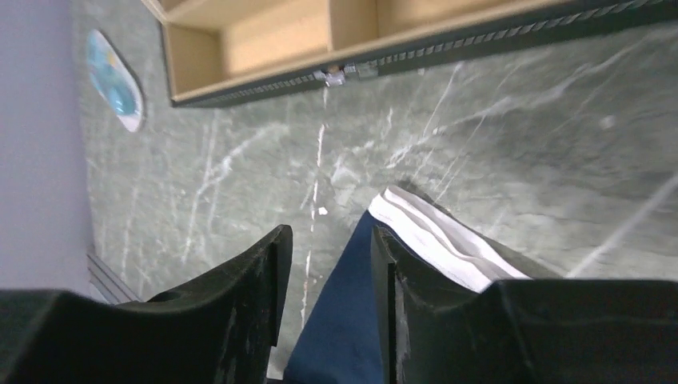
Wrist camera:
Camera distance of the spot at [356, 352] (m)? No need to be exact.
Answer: 0.26 meters
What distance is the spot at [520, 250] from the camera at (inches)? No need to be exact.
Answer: 7 inches
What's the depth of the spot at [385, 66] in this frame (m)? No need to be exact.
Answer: 0.18 meters
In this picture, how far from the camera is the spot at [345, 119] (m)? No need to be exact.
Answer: 0.23 meters
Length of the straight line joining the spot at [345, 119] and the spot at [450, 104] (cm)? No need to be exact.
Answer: 7 centimeters
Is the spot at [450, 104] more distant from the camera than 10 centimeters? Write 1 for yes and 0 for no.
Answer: 1
